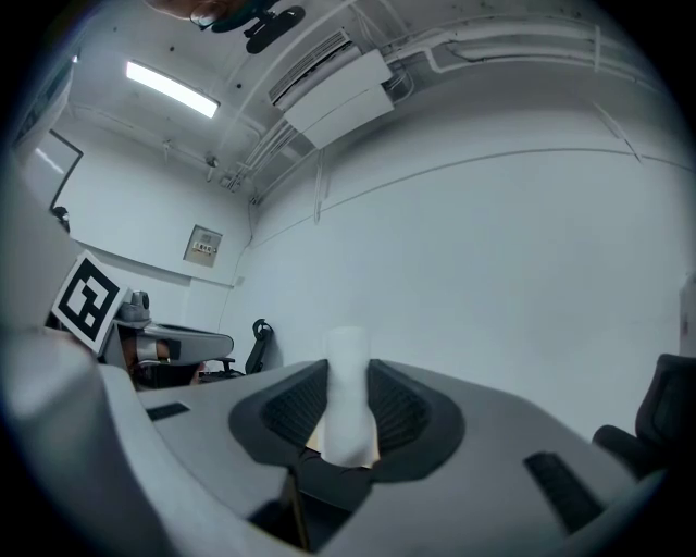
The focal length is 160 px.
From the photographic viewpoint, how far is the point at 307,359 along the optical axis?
1102 mm

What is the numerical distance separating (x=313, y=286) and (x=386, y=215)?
0.736 metres

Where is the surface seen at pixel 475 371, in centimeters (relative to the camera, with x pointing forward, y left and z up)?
(52.7, -52.7, -39.2)

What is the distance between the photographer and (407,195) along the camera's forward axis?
3.103 feet

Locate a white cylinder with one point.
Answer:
[348, 383]

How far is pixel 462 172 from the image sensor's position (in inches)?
29.52

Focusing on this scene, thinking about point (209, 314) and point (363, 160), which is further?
point (209, 314)

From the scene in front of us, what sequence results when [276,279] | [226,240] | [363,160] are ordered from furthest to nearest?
1. [226,240]
2. [276,279]
3. [363,160]

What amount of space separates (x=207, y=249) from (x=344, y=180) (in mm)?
2231

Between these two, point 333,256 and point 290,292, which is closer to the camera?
point 333,256

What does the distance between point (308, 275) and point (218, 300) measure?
1.866m

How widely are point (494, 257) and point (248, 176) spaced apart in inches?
121.40

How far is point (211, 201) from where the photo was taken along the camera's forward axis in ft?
6.658

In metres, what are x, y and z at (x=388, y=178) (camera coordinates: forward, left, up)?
(1.074, -0.287, 0.723)

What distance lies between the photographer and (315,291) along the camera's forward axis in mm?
1214

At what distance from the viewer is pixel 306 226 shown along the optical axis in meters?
1.539

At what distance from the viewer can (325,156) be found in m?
1.840

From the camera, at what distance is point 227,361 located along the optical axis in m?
1.350
